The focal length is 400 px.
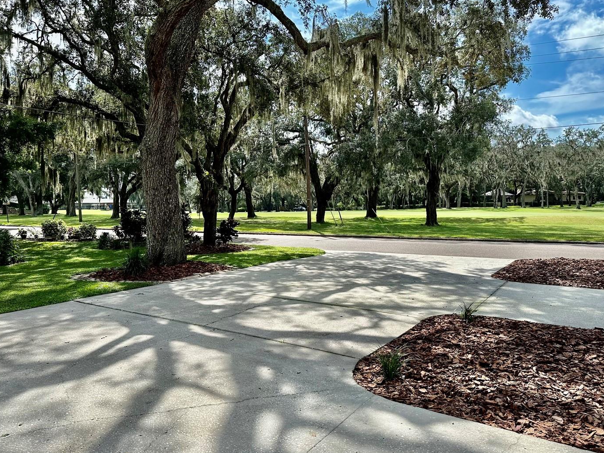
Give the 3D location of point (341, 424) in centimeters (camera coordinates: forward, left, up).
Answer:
(249, -25, -125)

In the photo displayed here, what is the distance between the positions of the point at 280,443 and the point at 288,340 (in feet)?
5.96

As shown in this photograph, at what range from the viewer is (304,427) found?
2464mm

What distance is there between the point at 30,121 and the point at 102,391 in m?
11.5

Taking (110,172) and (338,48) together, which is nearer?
(338,48)

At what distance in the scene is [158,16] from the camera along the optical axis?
25.9ft

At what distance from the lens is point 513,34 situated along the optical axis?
38.4 feet

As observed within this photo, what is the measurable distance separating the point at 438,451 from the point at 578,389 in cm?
140

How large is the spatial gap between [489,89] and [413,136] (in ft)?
19.6

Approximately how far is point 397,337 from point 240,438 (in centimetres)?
221

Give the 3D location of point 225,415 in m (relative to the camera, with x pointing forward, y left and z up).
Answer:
(2.60, 0.50, -1.23)

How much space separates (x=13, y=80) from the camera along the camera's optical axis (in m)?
13.6

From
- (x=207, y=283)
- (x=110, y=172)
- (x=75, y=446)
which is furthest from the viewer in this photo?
(x=110, y=172)

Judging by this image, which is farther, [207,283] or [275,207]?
[275,207]

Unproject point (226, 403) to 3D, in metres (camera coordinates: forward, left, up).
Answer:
(2.77, 0.52, -1.23)

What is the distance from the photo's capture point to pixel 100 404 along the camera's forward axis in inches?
110

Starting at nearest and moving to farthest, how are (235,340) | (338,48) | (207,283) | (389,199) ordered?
1. (235,340)
2. (207,283)
3. (338,48)
4. (389,199)

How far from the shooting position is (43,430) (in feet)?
8.12

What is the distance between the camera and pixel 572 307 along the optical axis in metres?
5.12

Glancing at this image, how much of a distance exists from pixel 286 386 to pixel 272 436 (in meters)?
0.67

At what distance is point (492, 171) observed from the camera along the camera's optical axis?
179 ft

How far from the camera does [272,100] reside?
1269 centimetres

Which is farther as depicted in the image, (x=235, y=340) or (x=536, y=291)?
(x=536, y=291)
